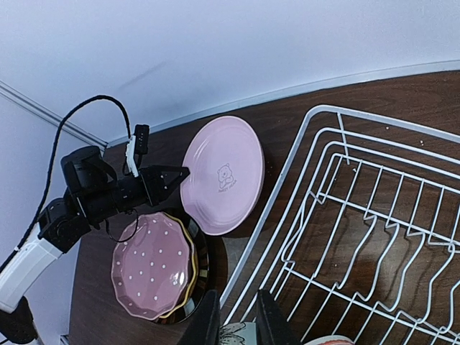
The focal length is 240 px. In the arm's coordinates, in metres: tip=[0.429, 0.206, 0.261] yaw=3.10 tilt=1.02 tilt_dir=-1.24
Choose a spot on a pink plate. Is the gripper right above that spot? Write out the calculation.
Pink plate: at (221, 190)
Where the gripper would land: (335, 288)
Offset right in the picture ≈ -0.167 m
Offset up in the picture ≈ 0.179 m
Picture right, in the arm's axes = (cos(yaw), sin(yaw)) = (cos(3.10), sin(3.10)) = (-0.999, 0.042)
Picture up, in the arm's axes = (-sin(yaw), cos(yaw)) = (-0.042, -0.999)
Move = offset right · picture right + offset up · picture up = -0.167 · (-0.999, 0.042) + 0.179 · (-0.042, -0.999) = (0.159, -0.186) m
Goal = tip + move = (0.429, 0.206) + (0.159, -0.186) = (0.588, 0.020) m
Distance to move = √(0.159² + (-0.186)²) = 0.245 m
Lined up (within 0.02 m)? 0.245 ≥ 0.02, so no
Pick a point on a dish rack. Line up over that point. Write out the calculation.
Dish rack: at (352, 169)
Where the gripper would land: (335, 288)
Offset right in the picture ≈ 0.051 m
Offset up in the picture ≈ 0.161 m
Picture right, in the arm's axes = (cos(yaw), sin(yaw)) = (cos(3.10), sin(3.10)) = (-0.999, 0.042)
Picture up, in the arm's axes = (-sin(yaw), cos(yaw)) = (-0.042, -0.999)
Move = offset right · picture right + offset up · picture up = 0.051 · (-0.999, 0.042) + 0.161 · (-0.042, -0.999) = (-0.058, -0.159) m
Goal = tip + move = (0.429, 0.206) + (-0.058, -0.159) = (0.371, 0.047) m
Distance to move = √((-0.058)² + (-0.159)²) = 0.169 m
Lined up already (within 0.02 m)? 0.169 ≥ 0.02, so no
